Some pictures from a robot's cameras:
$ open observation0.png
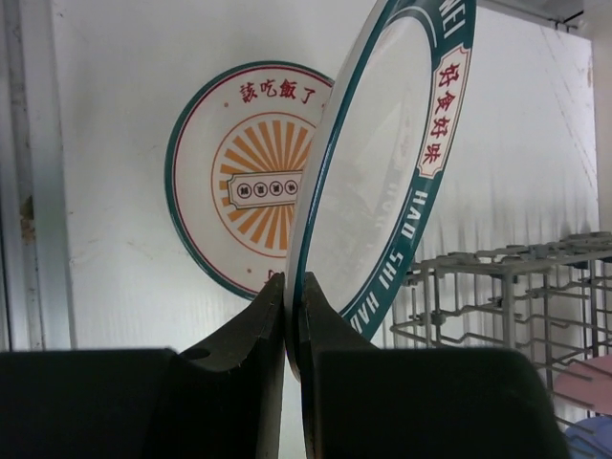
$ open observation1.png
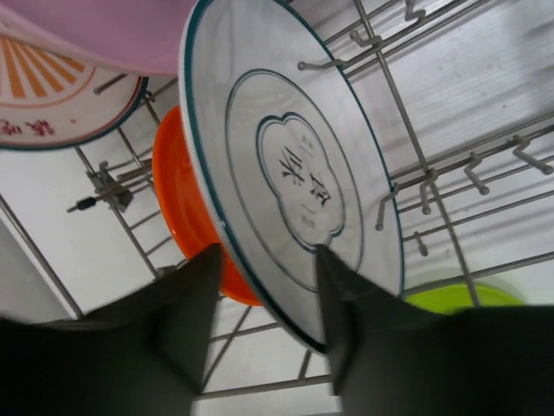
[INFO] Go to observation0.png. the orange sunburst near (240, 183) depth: 318mm
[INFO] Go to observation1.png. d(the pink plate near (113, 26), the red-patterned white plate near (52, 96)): 105mm
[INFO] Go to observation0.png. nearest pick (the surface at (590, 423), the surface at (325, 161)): the surface at (325, 161)
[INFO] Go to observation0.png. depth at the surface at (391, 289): 249mm
